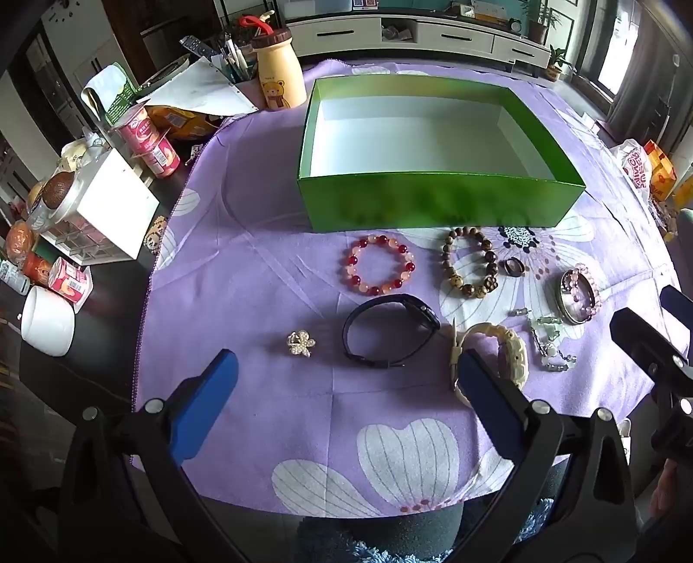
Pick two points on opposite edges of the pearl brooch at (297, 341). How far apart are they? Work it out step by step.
Physical span ≈ 2.2 cm
Endpoints: (287, 340), (314, 345)
Apparent span = sqrt((314 - 287)^2 + (345 - 340)^2) = 27 px
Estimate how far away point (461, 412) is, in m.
0.17
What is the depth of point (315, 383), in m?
0.20
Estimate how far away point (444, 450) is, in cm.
16.1
